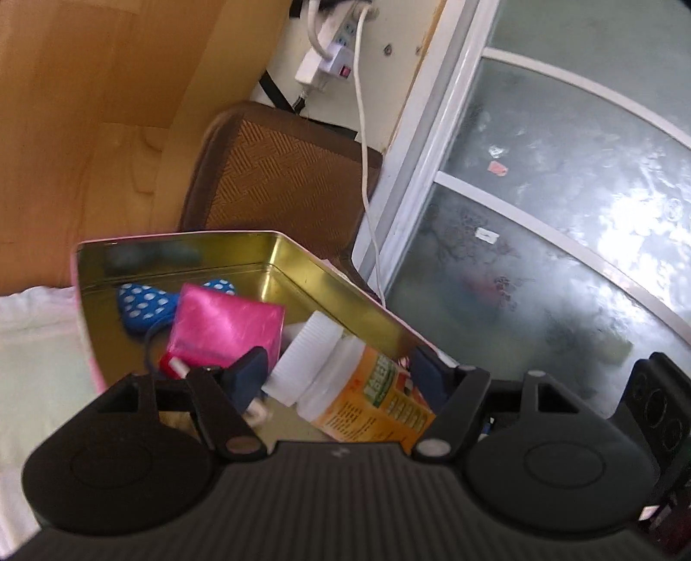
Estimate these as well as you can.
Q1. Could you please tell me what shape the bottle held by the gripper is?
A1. Roughly cylindrical

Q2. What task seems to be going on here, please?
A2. Moving a bottle into or out of a tin

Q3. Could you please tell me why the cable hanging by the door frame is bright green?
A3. The cable hanging by the door frame is actually white, not bright green.

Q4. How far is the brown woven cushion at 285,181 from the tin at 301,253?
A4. 10.5 cm

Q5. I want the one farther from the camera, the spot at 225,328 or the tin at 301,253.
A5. the tin

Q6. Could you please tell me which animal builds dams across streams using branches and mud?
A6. The beaver

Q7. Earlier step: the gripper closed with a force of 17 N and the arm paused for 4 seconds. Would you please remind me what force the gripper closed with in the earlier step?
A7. The gripper closed with a force of 17 N.

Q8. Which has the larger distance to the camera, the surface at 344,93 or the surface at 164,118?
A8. the surface at 344,93

